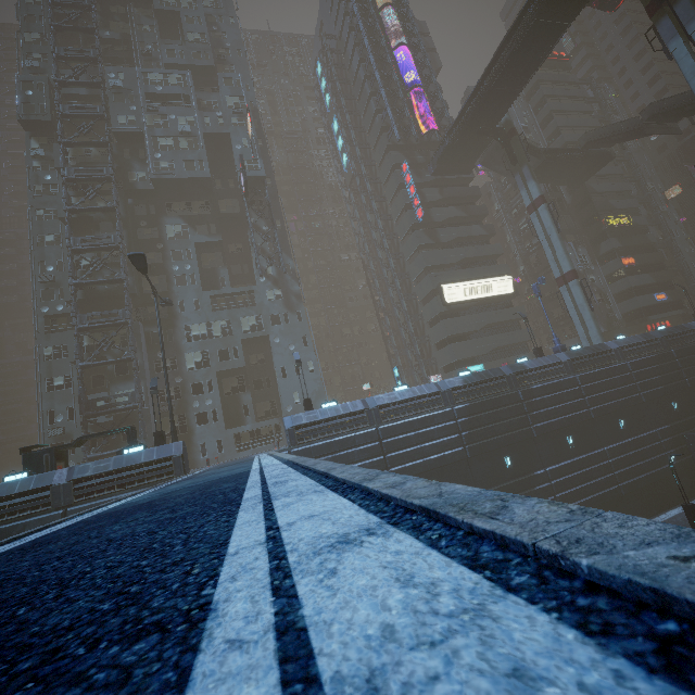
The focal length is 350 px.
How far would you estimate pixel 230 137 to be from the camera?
40406mm

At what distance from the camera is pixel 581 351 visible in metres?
30.8

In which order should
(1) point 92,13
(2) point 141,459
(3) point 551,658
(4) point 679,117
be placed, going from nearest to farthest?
(3) point 551,658 < (2) point 141,459 < (4) point 679,117 < (1) point 92,13

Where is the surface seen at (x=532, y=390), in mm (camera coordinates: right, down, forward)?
(14594, 3381, 27391)

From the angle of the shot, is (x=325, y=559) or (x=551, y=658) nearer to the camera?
(x=551, y=658)

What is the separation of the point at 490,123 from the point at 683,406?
1370 inches

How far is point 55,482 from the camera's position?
18.9m

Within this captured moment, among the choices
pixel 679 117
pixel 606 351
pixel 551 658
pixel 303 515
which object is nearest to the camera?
pixel 551 658

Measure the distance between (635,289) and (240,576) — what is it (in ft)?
203

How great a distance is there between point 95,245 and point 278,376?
71.7 feet

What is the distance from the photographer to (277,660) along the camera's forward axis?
713 millimetres

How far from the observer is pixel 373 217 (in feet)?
178

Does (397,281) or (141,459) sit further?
(397,281)

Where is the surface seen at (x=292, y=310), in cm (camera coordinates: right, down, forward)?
(-624, -426, 3953)

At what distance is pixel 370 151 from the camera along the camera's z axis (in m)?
51.1

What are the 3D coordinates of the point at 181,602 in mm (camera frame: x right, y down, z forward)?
(-550, 846, 1154)

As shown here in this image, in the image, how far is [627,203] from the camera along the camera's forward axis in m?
52.0

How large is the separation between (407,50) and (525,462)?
182ft

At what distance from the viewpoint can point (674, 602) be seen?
59cm

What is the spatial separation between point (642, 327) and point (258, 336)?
53.4 metres

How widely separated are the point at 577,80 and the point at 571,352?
181ft

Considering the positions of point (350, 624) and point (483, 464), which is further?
point (483, 464)

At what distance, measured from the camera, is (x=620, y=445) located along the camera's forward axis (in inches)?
1102
